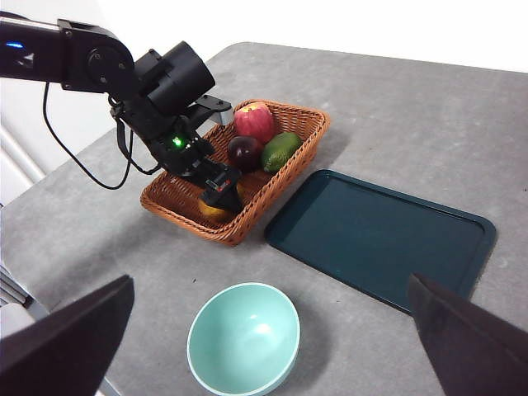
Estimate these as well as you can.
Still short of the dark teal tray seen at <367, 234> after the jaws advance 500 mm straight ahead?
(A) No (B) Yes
A
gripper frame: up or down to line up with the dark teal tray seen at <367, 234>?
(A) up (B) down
B
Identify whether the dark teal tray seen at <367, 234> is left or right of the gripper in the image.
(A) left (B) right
B
